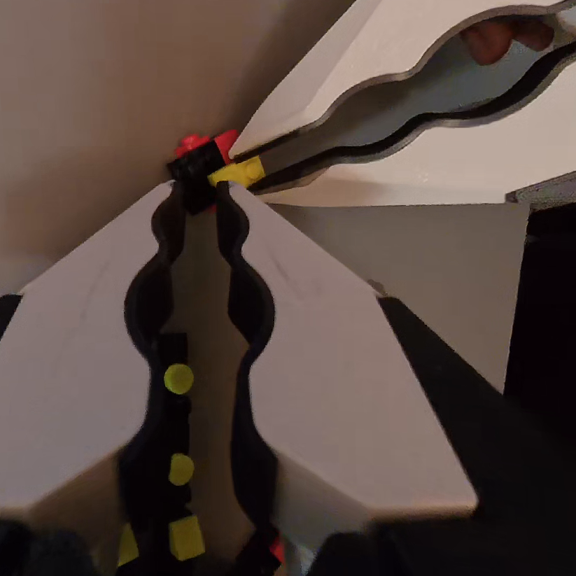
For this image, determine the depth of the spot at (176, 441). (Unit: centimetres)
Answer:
Approx. 15.4 centimetres.
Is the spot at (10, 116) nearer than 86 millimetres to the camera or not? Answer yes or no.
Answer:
No.
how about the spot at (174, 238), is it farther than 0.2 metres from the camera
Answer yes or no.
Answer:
No.
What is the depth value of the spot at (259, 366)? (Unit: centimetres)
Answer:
Approx. 8.4 centimetres.
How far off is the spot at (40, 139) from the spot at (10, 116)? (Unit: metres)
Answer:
Approx. 0.009 metres.
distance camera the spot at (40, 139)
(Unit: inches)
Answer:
Approx. 5.2 inches.
